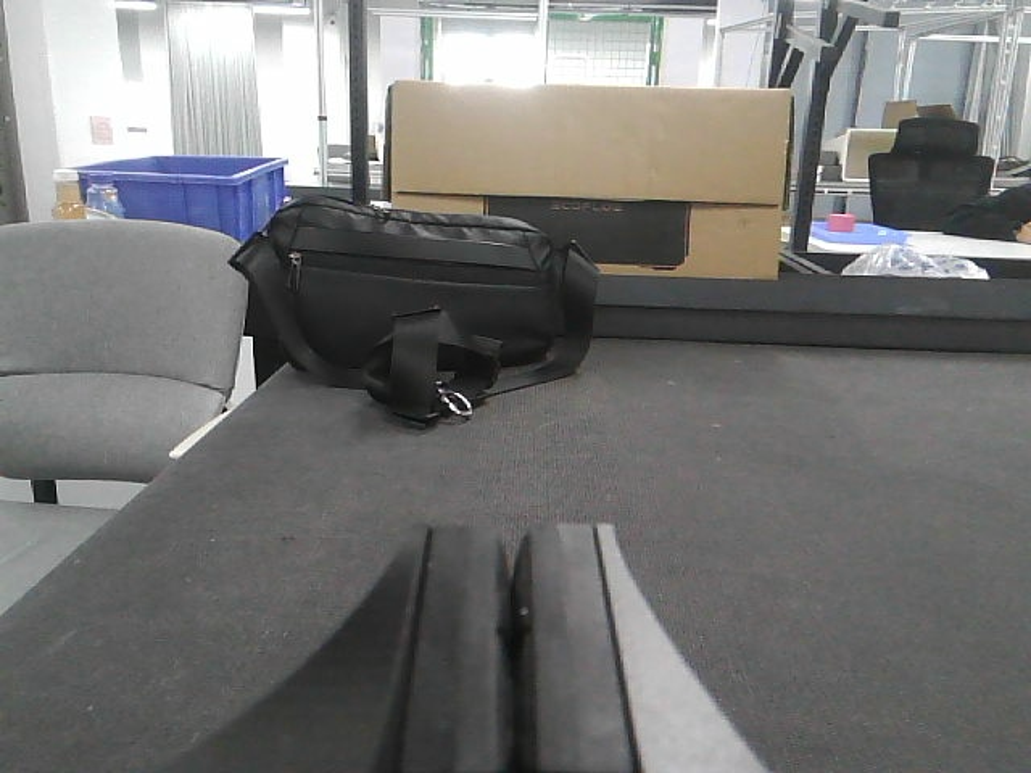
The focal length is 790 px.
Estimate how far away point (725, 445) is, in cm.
61.6
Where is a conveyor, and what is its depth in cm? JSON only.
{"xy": [774, 485], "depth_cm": 54.8}
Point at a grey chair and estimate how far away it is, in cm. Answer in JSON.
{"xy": [97, 345], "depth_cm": 117.8}
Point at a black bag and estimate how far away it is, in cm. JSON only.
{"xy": [411, 297], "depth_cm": 76.4}
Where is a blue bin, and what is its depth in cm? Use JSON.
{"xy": [179, 192], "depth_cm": 143.2}
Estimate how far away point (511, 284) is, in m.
0.788
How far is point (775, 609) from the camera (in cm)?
40.7
